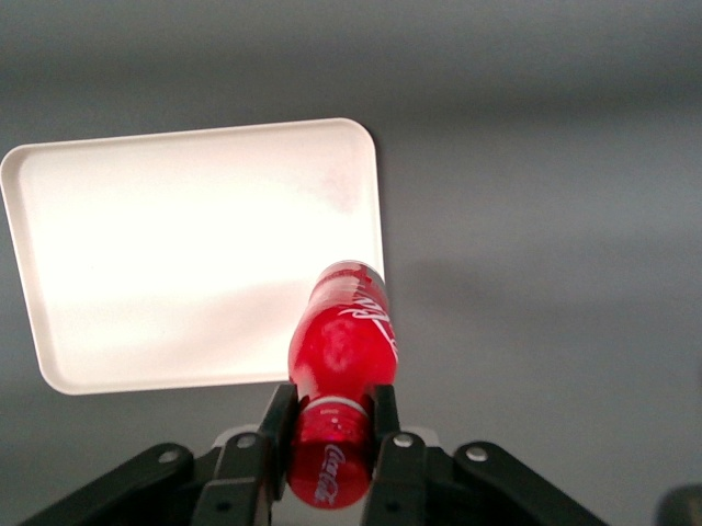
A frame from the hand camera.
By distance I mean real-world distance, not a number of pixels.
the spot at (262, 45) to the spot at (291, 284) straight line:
9.4 inches
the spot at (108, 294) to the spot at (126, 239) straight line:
2.5 inches
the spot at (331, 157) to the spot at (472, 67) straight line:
6.4 inches
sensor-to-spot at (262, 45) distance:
16.0 inches
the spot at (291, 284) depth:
17.5 inches
